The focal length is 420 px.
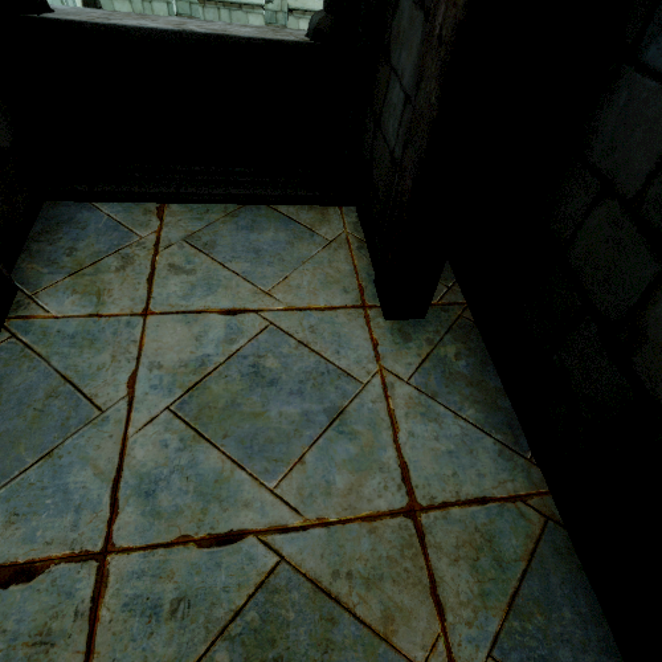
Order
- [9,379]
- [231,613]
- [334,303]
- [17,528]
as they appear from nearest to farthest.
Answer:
1. [231,613]
2. [17,528]
3. [9,379]
4. [334,303]

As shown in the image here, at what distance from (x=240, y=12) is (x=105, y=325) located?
15.8 meters

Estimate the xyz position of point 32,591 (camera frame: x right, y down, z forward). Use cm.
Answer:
(-104, 91, 149)

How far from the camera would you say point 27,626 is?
1.42 meters

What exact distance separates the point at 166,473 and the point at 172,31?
7.55 ft

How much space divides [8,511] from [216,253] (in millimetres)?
1666

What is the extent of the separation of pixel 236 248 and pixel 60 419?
1380 mm

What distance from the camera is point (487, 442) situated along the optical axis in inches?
78.3

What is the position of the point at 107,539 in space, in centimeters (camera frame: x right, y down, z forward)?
(-84, 79, 161)

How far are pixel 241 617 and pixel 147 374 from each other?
3.86ft

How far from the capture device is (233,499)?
68.3 inches

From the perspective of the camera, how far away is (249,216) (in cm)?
300

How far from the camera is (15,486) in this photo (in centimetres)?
172

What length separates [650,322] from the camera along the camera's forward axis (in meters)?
1.33

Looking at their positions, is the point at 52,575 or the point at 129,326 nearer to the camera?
the point at 52,575

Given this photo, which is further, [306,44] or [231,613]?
[306,44]

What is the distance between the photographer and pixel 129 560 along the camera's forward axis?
157cm

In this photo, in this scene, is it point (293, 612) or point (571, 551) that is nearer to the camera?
point (293, 612)

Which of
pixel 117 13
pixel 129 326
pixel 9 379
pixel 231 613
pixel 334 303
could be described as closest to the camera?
pixel 231 613

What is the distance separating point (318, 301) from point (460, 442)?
1.13 m

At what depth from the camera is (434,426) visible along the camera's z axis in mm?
2026

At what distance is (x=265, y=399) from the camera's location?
6.76ft

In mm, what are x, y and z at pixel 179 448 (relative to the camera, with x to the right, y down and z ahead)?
(-658, 517, 1867)
